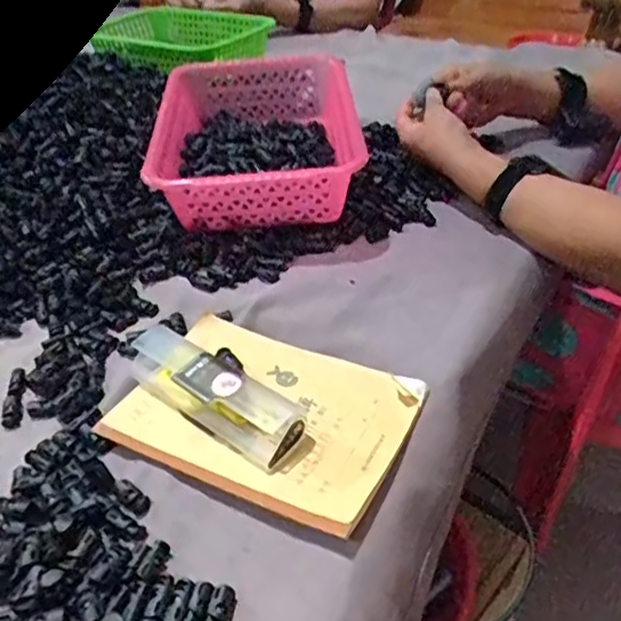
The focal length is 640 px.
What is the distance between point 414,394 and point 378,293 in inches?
4.87

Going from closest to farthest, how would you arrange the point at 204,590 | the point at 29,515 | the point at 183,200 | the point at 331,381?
the point at 204,590 < the point at 29,515 < the point at 331,381 < the point at 183,200

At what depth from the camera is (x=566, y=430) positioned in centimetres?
73.4

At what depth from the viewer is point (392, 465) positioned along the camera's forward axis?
17.15 inches

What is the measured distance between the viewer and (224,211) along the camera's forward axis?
622mm

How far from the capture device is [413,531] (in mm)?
440

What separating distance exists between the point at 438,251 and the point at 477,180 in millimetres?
104

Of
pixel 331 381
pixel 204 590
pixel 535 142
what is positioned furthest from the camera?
pixel 535 142

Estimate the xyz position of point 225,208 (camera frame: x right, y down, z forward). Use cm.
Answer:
(-8.3, -9.9, 61.8)

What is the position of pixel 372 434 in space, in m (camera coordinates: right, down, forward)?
(0.044, 0.088, 0.454)

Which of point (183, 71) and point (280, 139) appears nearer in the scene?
point (280, 139)

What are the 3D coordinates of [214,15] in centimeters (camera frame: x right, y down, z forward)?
(-17.0, -52.0, 112.1)

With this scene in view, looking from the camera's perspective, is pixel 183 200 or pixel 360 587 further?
pixel 183 200

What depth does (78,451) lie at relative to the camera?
18.04 inches

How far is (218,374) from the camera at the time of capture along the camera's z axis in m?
0.463

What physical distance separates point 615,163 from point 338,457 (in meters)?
0.572

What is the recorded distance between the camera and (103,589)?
365 mm

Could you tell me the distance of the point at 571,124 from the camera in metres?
0.786

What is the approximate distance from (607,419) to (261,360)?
16.76 inches

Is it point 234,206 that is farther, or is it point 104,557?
point 234,206

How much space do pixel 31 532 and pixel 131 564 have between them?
0.230 feet

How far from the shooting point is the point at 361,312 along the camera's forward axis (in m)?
0.553
